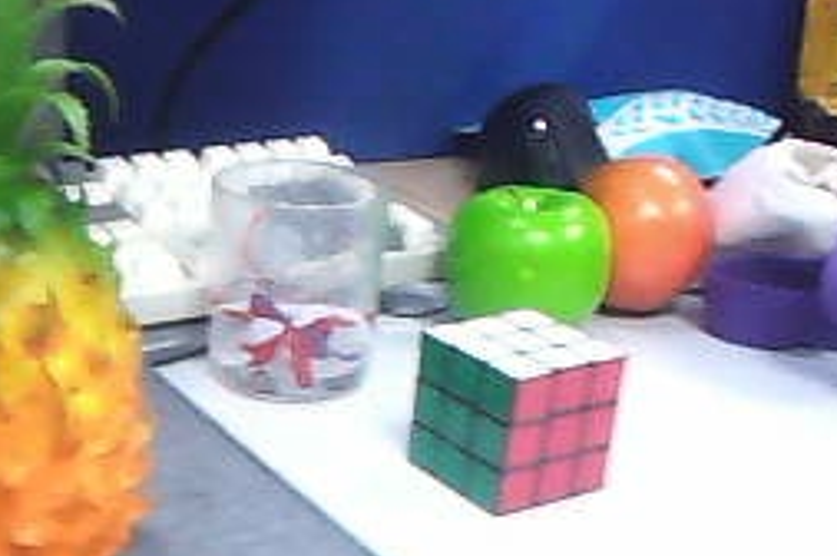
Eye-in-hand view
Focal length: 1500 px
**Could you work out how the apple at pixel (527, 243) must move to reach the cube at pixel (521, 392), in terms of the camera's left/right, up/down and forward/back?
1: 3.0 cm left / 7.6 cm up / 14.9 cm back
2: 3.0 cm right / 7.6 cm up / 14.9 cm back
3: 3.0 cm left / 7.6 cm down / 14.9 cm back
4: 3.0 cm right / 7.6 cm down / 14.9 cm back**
3

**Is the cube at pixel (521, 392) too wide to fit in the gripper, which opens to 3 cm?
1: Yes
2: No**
1

